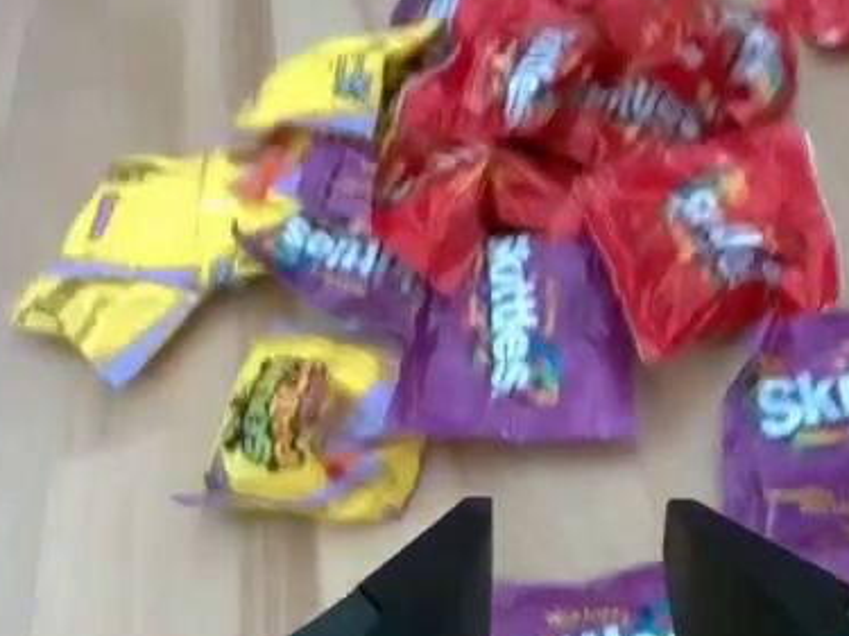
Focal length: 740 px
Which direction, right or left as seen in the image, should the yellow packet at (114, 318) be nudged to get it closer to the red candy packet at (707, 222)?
right
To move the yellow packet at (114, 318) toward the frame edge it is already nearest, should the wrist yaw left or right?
right
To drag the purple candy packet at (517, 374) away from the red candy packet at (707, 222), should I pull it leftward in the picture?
yes
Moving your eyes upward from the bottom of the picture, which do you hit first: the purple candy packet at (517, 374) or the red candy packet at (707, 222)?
the purple candy packet
